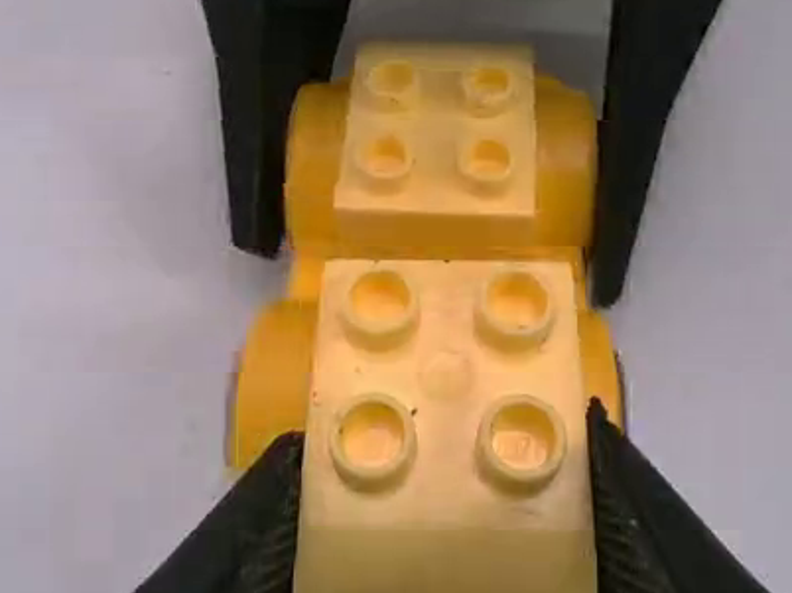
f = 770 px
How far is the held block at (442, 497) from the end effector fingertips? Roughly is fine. 0.01 metres
